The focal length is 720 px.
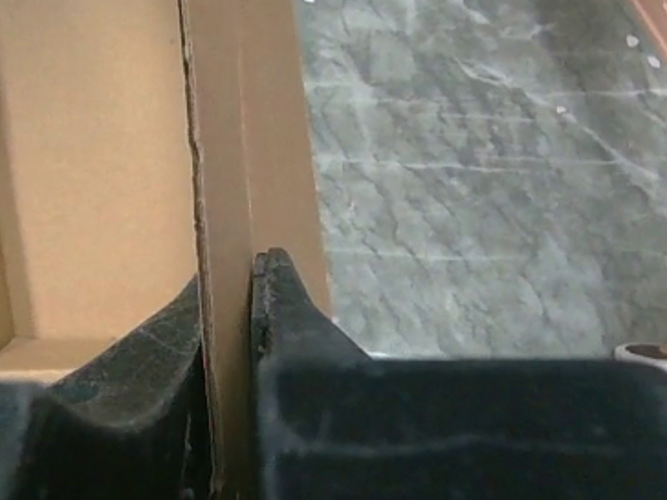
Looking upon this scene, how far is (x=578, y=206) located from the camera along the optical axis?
27.2 cm

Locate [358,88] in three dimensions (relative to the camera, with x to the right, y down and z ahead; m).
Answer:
(0.009, -0.062, 0.273)

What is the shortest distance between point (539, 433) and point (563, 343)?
0.256 metres

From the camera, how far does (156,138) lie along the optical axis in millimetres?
269

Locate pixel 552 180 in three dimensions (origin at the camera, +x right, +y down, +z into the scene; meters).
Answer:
(0.081, -0.026, 0.271)

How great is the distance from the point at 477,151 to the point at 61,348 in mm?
175

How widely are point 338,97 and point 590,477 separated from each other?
250 mm

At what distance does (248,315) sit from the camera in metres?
0.109

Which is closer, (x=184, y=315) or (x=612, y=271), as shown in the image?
(x=184, y=315)

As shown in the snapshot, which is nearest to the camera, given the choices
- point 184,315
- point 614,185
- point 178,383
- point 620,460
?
point 620,460

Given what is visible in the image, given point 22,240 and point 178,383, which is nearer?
point 178,383

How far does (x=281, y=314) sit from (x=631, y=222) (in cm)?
20.2

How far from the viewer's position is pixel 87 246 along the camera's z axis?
278 mm

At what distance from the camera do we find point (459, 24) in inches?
10.55

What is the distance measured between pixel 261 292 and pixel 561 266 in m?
0.182

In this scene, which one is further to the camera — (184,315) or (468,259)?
(468,259)

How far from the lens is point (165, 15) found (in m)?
0.262

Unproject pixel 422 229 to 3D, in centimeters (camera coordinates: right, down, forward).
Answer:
(3.3, -0.8, 27.6)

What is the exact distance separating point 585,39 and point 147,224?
178 mm

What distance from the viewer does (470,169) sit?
27.3 cm

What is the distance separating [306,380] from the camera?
3.5cm

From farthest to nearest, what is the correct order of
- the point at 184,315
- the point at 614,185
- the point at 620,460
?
the point at 614,185 → the point at 184,315 → the point at 620,460

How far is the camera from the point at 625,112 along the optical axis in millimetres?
267
